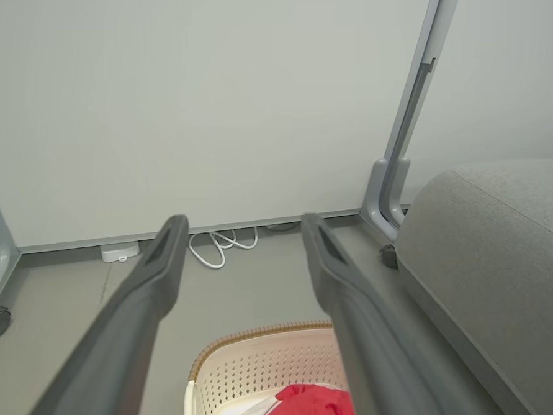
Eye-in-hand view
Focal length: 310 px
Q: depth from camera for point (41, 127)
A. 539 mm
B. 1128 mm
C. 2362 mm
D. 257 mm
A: A.
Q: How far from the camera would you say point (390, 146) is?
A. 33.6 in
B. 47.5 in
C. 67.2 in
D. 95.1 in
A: A.
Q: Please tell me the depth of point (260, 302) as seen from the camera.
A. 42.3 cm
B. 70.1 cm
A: B.
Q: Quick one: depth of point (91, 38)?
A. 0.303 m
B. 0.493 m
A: B.
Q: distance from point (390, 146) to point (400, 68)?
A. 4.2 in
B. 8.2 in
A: B.
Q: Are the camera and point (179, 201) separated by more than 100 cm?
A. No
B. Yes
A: A.
